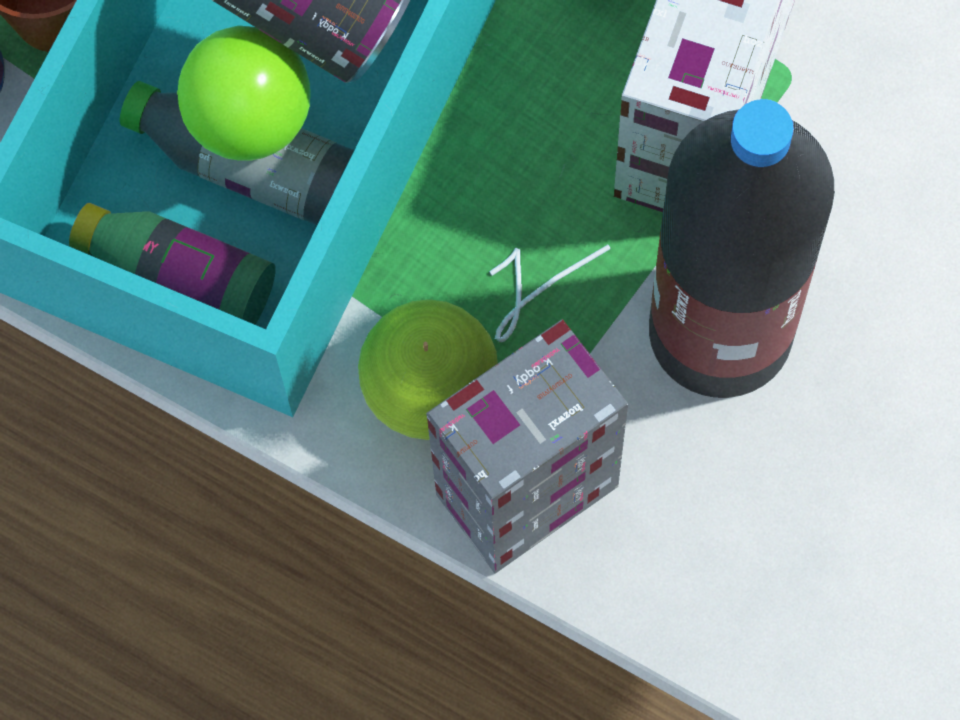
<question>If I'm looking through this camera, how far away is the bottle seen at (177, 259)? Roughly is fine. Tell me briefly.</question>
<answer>Estimated at 163 cm.</answer>
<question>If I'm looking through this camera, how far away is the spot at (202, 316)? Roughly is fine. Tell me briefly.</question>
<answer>Estimated at 154 cm.</answer>
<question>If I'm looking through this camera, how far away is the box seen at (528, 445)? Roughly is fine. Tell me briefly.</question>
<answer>Estimated at 146 cm.</answer>
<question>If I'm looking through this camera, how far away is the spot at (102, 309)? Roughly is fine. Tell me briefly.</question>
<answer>Estimated at 161 cm.</answer>
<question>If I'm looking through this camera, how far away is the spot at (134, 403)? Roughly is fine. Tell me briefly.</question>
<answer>Estimated at 254 cm.</answer>
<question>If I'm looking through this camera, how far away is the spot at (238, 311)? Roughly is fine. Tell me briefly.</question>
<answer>Estimated at 162 cm.</answer>
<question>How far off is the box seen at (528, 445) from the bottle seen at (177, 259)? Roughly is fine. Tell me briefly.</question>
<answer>Just about 28 cm.</answer>
